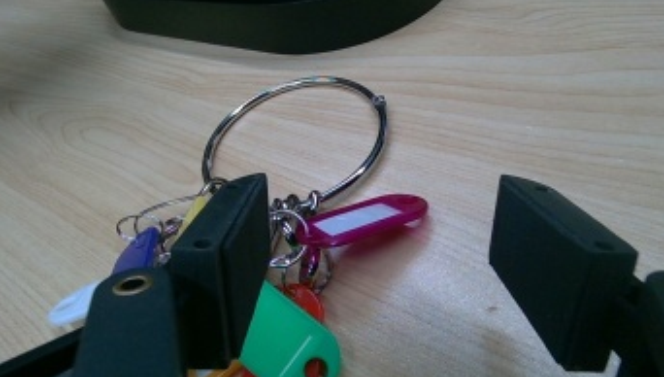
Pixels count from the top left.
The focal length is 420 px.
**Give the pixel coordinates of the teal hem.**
No teal hem in view

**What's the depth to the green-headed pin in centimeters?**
Can't see any green-headed pin

**Is the surface at (216, 133) in excess of 8 centimeters from the lens? Answer yes or no.**
Yes

**Locate the pink tag and estimate the distance from the camera (centimeters).**
(364, 220), 13 centimeters

**Distance of the surface at (369, 137) from the lens in centimeters?**
18

